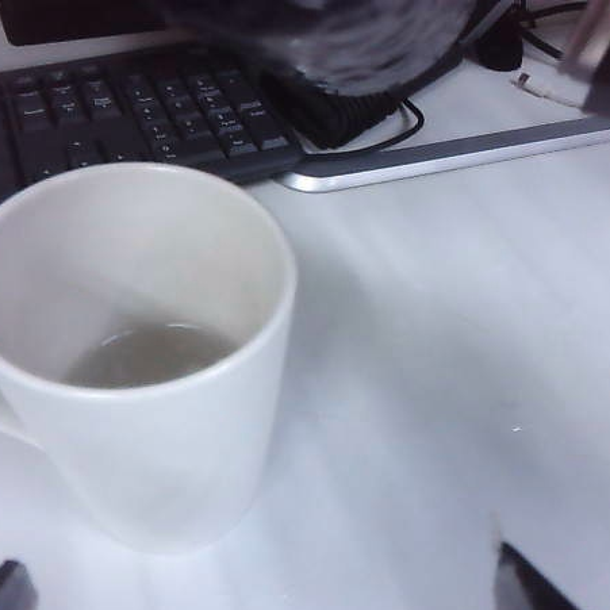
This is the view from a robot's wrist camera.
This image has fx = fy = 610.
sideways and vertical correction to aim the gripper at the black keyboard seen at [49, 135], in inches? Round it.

5 inches to the left; 0 inches up

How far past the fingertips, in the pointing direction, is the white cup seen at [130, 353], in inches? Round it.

5 inches

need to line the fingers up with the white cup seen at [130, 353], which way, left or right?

left

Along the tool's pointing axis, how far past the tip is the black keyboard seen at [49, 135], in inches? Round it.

11 inches

